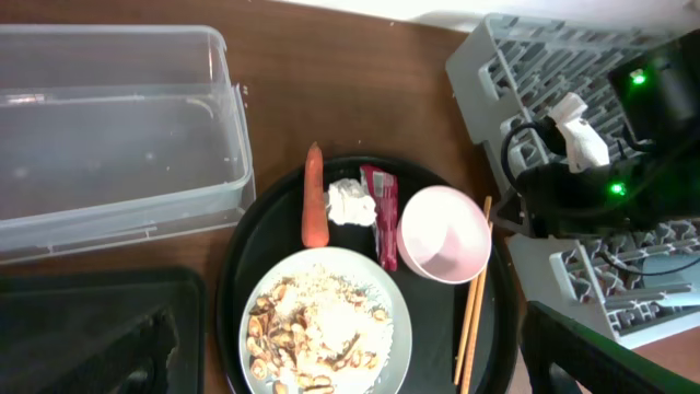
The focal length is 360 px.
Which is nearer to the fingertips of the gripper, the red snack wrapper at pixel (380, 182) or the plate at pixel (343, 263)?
The plate.
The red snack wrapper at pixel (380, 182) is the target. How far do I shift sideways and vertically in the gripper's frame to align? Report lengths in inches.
Right 1.5 inches, then down 4.5 inches.
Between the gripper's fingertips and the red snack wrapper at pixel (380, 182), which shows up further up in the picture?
The red snack wrapper at pixel (380, 182).
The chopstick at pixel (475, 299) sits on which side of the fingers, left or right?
Right.
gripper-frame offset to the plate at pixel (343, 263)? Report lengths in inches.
Left 0.3 inches, then down 7.0 inches, then forward 10.5 inches.
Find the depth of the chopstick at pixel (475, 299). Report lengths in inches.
Around 17.4 inches.
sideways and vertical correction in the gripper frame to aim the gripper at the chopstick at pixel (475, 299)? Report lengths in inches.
Right 6.1 inches, then down 9.3 inches.
